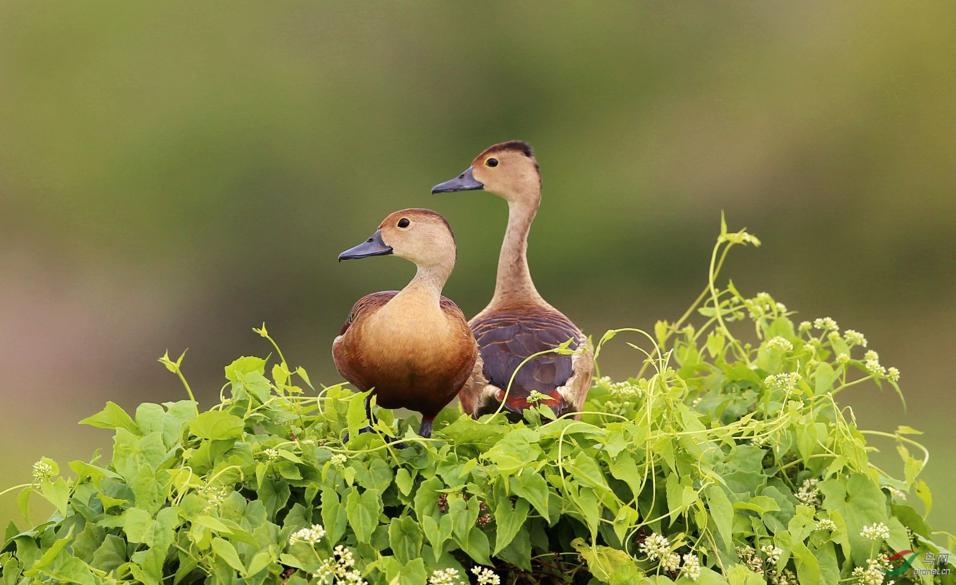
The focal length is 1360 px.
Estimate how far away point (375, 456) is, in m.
0.813
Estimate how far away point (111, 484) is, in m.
0.801
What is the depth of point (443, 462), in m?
0.792
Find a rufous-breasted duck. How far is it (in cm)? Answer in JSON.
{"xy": [519, 303], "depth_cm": 111.3}
